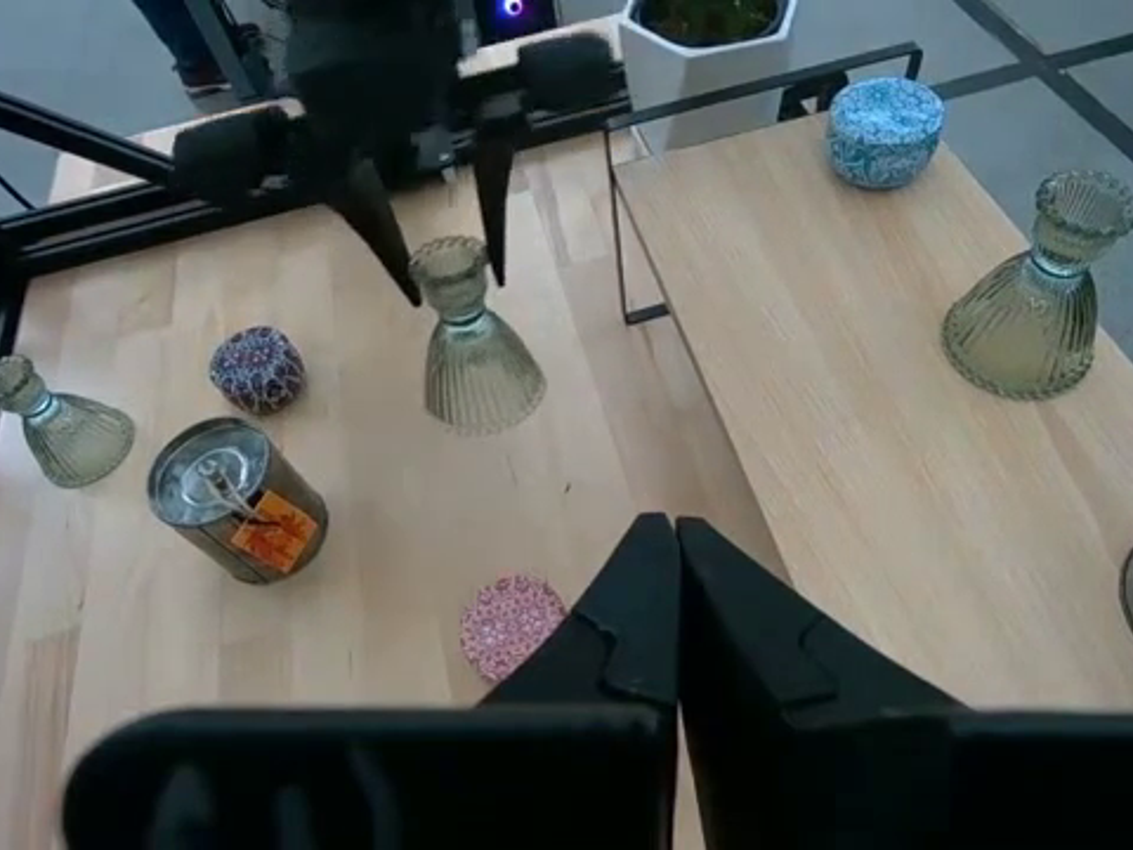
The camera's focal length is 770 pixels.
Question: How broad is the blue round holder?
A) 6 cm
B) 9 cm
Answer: A

